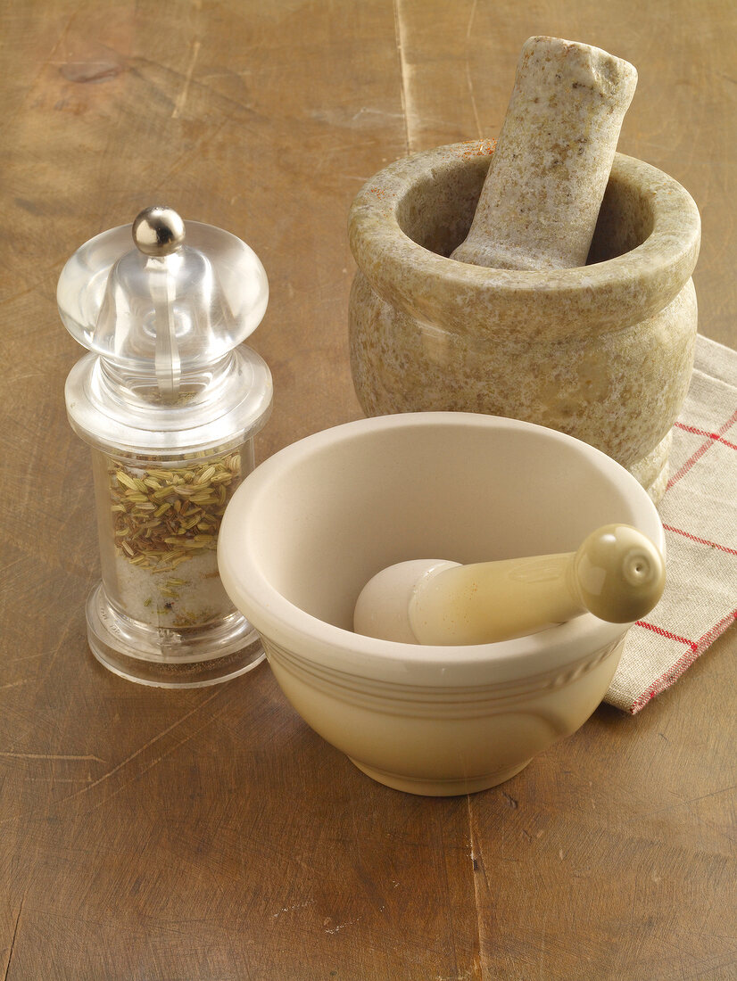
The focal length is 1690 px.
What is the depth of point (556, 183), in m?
0.53
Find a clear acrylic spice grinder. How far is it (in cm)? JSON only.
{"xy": [167, 435], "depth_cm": 48.7}
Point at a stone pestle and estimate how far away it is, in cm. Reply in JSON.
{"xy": [550, 159], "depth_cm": 52.9}
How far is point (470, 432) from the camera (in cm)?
49.1
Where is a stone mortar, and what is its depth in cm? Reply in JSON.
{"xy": [528, 317], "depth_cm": 49.0}
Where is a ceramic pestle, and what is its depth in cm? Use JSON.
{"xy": [512, 591], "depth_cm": 42.8}
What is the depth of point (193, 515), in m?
0.50
